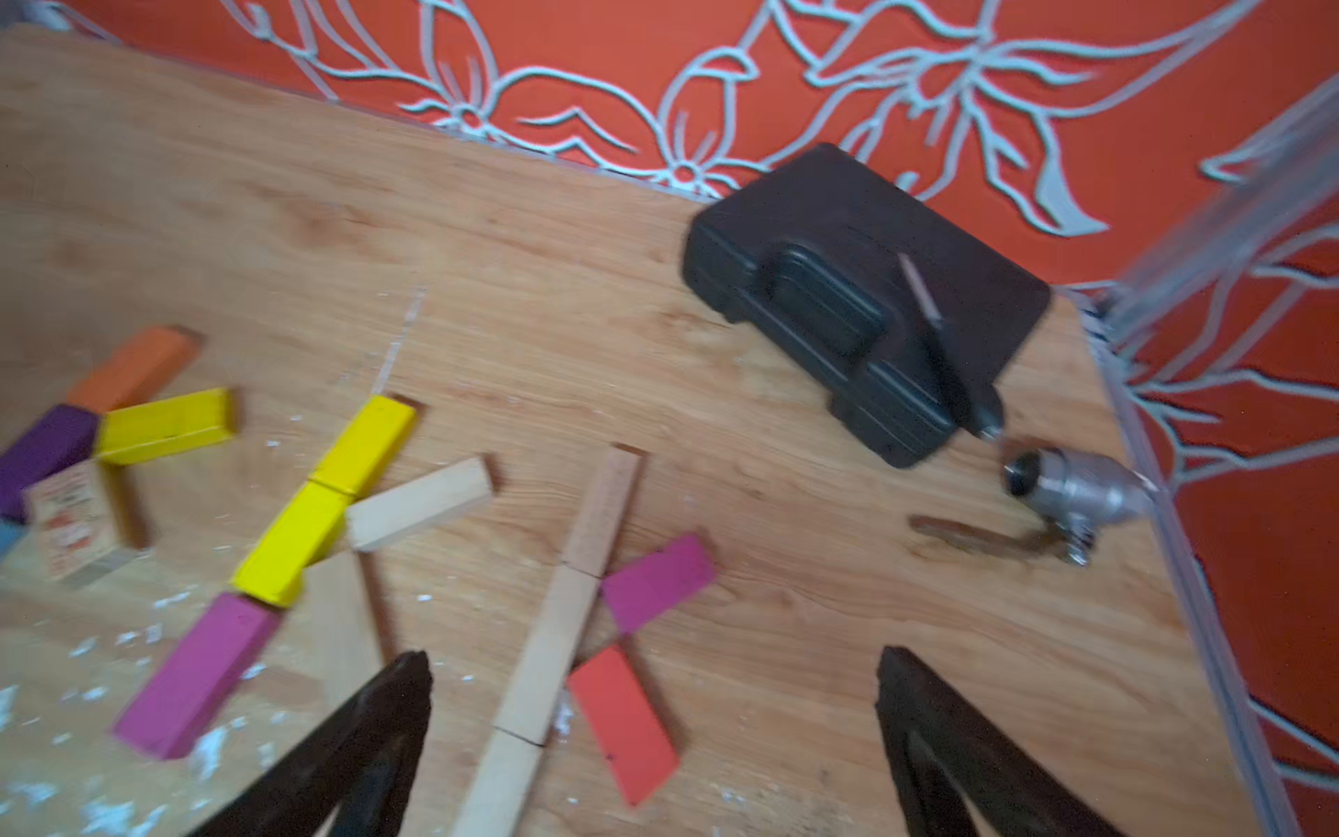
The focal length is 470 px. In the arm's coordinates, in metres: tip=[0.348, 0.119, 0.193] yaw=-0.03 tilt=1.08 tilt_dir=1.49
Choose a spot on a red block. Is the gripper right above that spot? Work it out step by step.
Red block: pixel (607, 690)
Going straight down, the gripper lands at: (626, 727)
Gap right in the image ~ -0.010 m
Gap up in the image ~ 0.015 m
Image right, in the arm's axes = (cos(yaw), sin(yaw)) = (cos(-0.03), sin(-0.03)) = (1.000, -0.030)
Image up, in the arm's axes = (-sin(yaw), cos(yaw)) = (0.030, 1.000)
Move = gap right * image right + gap up * image up = -0.010 * (1.000, -0.030) + 0.015 * (0.030, 1.000) = (-0.010, 0.015) m
Goal = tip + move = (0.348, 0.119) + (-0.010, 0.015) = (0.338, 0.134) m
Length of the move = sqrt((-0.010)**2 + 0.015**2) = 0.018 m
Lined up (within 0.02 m)? 0.018 < 0.02, so yes
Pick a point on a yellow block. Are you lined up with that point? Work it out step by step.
Yellow block: pixel (160, 428)
Going straight down, the gripper lands at: (626, 727)
Gap right in the image ~ -0.287 m
Gap up in the image ~ 0.137 m
Image right, in the arm's axes = (cos(yaw), sin(yaw)) = (cos(-0.03), sin(-0.03)) = (1.000, -0.030)
Image up, in the arm's axes = (-sin(yaw), cos(yaw)) = (0.030, 1.000)
Move = gap right * image right + gap up * image up = -0.287 * (1.000, -0.030) + 0.137 * (0.030, 1.000) = (-0.283, 0.146) m
Goal = tip + move = (0.348, 0.119) + (-0.283, 0.146) = (0.065, 0.265) m
Length of the move = sqrt((-0.283)**2 + 0.146**2) = 0.318 m
Lined up (within 0.02 m)? 0.318 >= 0.02, so no
